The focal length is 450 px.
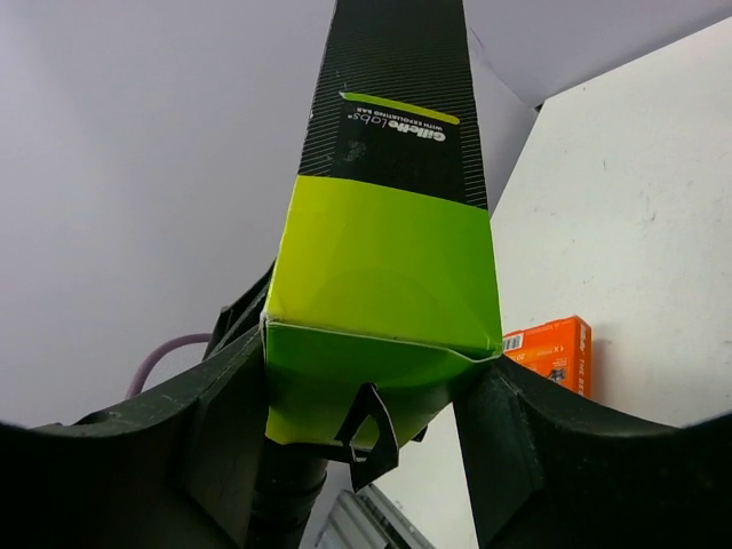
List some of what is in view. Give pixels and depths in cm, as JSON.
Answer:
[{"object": "orange pack", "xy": [554, 349], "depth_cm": 43.1}]

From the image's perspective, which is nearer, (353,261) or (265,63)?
(353,261)

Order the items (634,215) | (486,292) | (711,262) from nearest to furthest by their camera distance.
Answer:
(486,292)
(711,262)
(634,215)

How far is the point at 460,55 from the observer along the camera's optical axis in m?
0.150

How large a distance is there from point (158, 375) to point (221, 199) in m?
0.247

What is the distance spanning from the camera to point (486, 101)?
2.588ft

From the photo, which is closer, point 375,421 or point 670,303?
point 375,421

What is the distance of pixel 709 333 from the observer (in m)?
0.367

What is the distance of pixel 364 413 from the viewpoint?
122mm

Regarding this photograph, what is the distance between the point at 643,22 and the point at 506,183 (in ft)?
0.992

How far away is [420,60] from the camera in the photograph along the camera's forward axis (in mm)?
145

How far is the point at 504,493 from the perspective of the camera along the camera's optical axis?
82 mm

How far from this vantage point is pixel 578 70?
70.3cm

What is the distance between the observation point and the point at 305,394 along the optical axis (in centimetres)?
12.3

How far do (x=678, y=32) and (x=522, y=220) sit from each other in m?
0.302

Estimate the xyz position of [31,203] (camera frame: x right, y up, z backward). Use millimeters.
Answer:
(-386, 81, -517)

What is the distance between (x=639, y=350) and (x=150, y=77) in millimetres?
638

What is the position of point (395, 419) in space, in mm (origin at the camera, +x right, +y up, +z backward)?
(9, -42, -130)
